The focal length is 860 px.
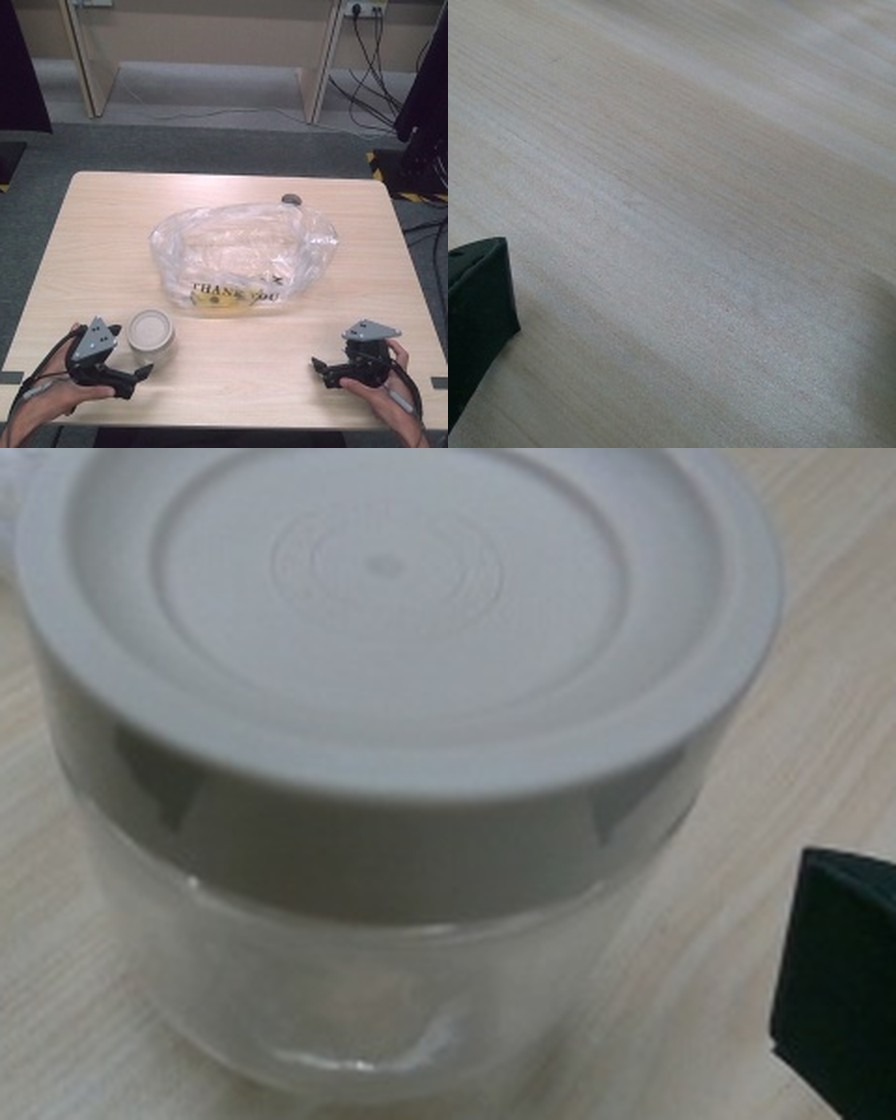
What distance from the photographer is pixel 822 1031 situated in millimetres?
92

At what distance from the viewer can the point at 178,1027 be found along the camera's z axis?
147mm

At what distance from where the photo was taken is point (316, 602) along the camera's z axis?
94mm

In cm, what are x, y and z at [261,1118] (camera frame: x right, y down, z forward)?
(-3.2, 5.7, 14.1)

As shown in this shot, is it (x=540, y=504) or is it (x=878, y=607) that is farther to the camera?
(x=878, y=607)

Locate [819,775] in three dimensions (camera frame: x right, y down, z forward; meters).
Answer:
(0.081, -0.001, 0.204)

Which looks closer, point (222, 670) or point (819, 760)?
point (222, 670)

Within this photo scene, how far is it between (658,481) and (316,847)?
6.5 centimetres

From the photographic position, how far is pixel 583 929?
16.6 cm

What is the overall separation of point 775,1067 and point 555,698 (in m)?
0.103

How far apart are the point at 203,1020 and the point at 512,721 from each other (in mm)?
90

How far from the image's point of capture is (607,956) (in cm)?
17.0

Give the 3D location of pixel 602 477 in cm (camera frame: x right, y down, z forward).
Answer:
(1.9, -3.8, 11.1)

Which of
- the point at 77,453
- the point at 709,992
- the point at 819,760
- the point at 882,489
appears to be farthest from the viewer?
the point at 882,489

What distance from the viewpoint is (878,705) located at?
0.722ft

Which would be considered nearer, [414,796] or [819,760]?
[414,796]

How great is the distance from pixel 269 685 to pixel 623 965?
10.8cm

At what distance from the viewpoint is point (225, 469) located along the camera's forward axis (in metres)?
0.105

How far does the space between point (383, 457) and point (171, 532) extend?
30mm

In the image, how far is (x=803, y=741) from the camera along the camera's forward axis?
210 mm

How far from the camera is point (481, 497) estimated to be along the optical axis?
0.357ft

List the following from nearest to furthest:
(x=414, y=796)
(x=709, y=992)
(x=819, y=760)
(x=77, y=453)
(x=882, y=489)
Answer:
(x=414, y=796) → (x=77, y=453) → (x=709, y=992) → (x=819, y=760) → (x=882, y=489)

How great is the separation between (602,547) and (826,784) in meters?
0.119
